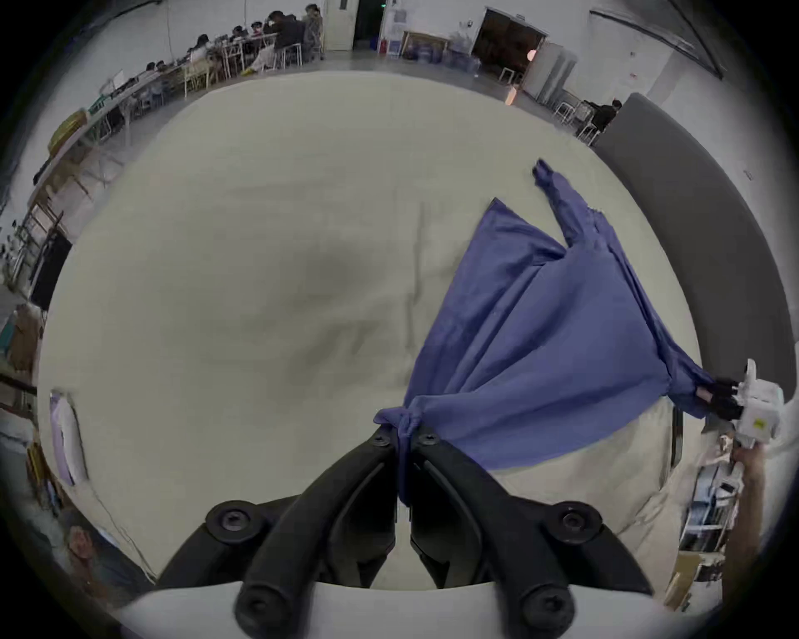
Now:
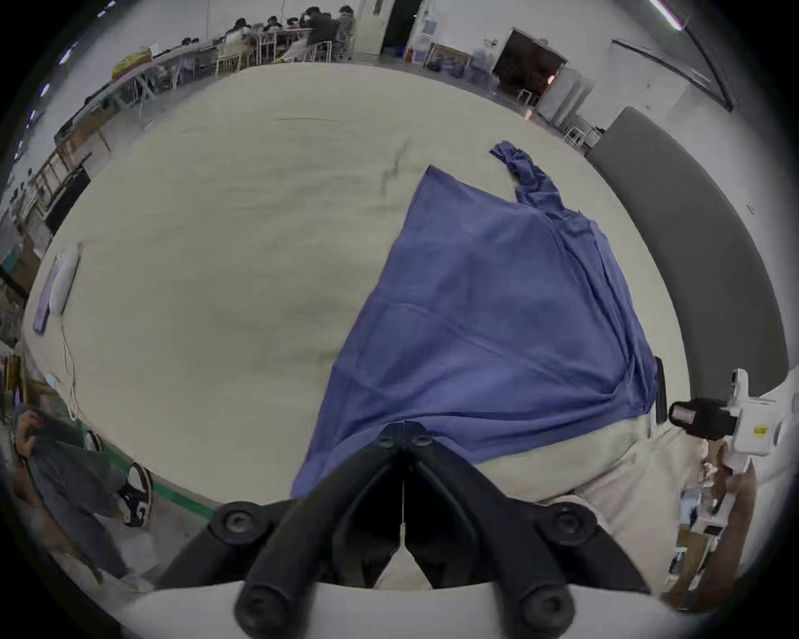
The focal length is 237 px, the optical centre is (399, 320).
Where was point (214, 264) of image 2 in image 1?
[235, 480]
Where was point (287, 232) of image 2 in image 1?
[304, 437]
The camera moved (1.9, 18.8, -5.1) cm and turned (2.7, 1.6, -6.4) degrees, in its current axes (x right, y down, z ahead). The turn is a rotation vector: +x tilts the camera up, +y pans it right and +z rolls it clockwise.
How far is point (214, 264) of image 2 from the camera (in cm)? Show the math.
Same point in image 1: (235, 480)
Lens distortion: too large to triangulate
Depth by eye: about 18.5 cm
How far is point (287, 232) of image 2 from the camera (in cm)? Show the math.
Same point in image 1: (304, 437)
Lens distortion: too large to triangulate
Depth by eye: about 21.8 cm
